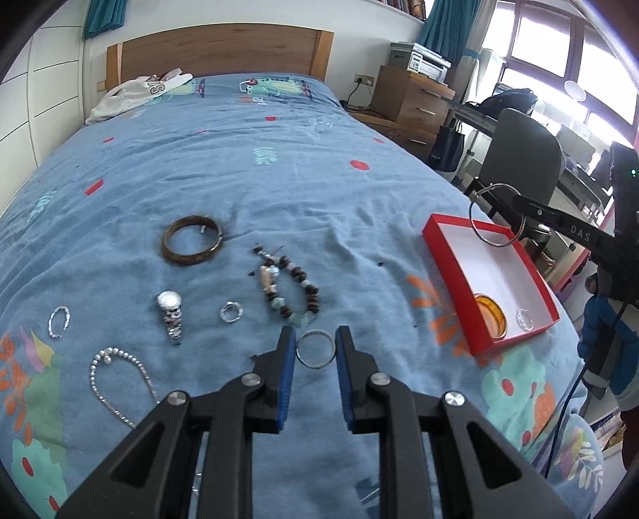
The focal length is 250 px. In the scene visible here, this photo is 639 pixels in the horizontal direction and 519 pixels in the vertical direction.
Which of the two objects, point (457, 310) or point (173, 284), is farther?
point (457, 310)

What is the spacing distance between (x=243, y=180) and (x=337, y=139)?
14.89 inches

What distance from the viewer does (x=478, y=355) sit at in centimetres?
22.2

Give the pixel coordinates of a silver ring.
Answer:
(315,348)

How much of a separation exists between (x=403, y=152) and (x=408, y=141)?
1.142 m

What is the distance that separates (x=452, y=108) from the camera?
3.833ft

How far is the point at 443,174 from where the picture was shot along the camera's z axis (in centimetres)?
173.9

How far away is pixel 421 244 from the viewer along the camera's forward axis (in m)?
0.331

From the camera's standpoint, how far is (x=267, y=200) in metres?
0.330

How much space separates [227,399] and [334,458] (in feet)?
0.450

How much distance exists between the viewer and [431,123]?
4.929ft

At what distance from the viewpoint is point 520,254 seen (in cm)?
32.8

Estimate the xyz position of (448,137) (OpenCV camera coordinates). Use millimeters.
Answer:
(918, -911, 1341)

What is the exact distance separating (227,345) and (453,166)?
76.44 inches

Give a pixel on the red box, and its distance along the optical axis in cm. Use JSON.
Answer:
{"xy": [447, 255], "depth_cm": 28.9}

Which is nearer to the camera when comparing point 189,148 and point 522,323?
point 522,323

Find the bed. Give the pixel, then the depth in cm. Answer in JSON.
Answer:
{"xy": [239, 168], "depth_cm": 38.9}

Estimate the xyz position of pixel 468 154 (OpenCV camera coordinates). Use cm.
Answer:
(120.5, -90.3, 151.7)

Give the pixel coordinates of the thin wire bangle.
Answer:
(494, 215)

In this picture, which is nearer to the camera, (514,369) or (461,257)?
(514,369)

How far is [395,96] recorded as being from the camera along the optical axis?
1385mm
